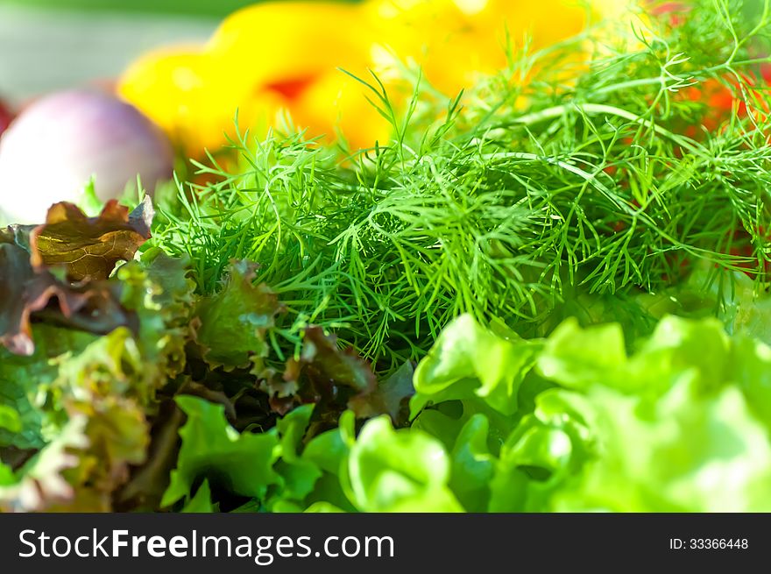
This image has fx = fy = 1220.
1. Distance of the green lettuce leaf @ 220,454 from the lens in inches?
approx. 13.5 inches
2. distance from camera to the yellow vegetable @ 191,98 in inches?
approx. 24.0 inches
